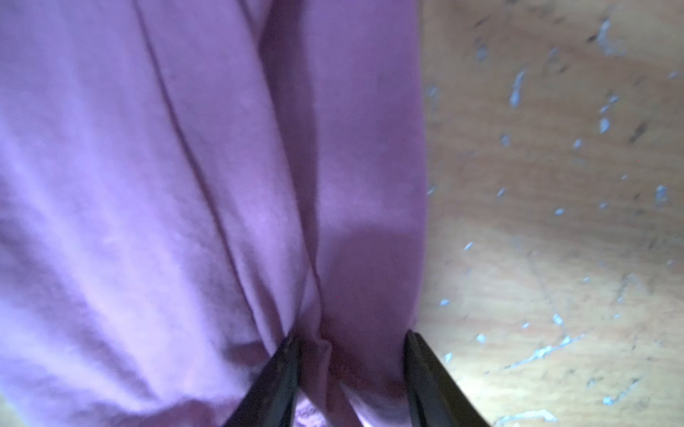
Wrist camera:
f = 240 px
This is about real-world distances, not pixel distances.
Going straight from the spot at pixel <426, 29> to the spot at pixel <139, 390> covers 16.0 centimeters.
The additional distance from the camera to the spot at pixel <623, 149>, beyond the spot at pixel <126, 119>, is 3.4 centimeters.
Looking through the camera, the spot at pixel <627, 238> is about 11.3 centimeters away.
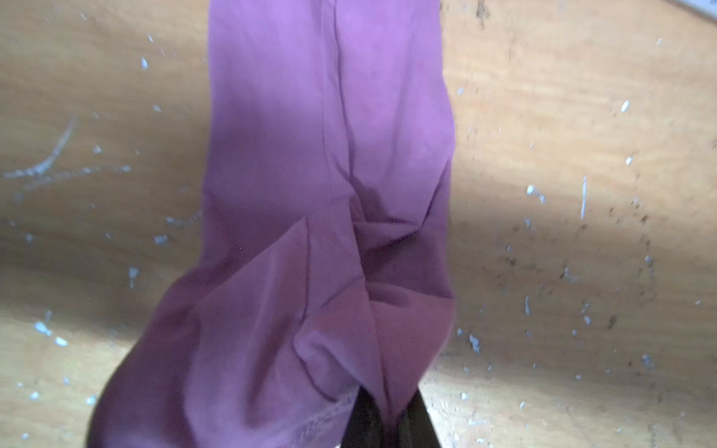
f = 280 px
Going straight from the spot at pixel <259, 183> to the spot at pixel <706, 269> covers 33.4 centimeters.
Looking through the camera, the spot at pixel <82, 327> is about 19.0 centimeters away.
